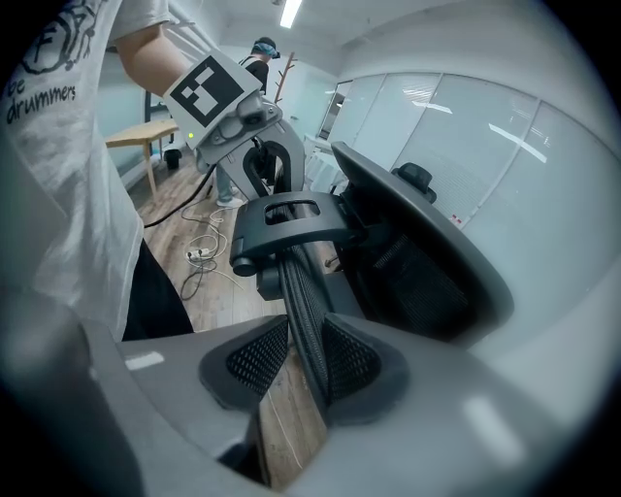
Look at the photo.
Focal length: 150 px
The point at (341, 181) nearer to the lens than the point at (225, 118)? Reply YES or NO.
NO

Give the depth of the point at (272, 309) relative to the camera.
1.02 m

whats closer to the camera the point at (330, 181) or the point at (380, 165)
the point at (330, 181)

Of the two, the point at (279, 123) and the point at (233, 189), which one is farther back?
the point at (233, 189)

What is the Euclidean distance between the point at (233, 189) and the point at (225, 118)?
1.94 m

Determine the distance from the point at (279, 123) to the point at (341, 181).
1.58 m

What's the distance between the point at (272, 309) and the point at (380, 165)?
2.22 m

